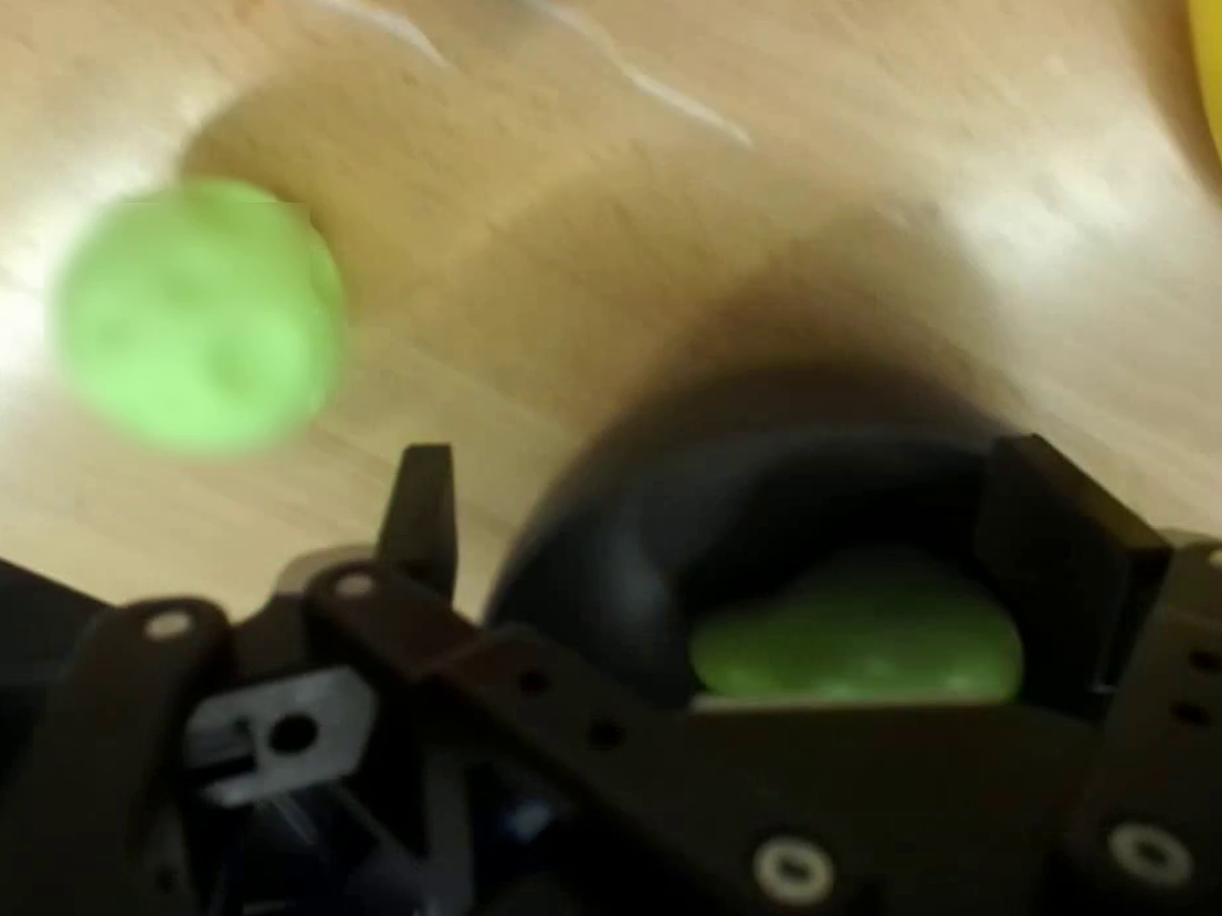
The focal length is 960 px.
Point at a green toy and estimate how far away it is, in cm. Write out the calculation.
Location: (203, 302)
Edges: (64, 366), (338, 275)
Size in the image = √((338 − 64)² + (366 − 275)²) = 289 px
Physical size ≈ 6.2 cm
Depth = focal length × physical size ÷ size in the image = 960 × 6.2 ÷ 289 = 20.6 cm
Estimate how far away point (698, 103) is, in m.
0.221
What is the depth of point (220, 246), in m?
0.204
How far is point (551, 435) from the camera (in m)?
0.286
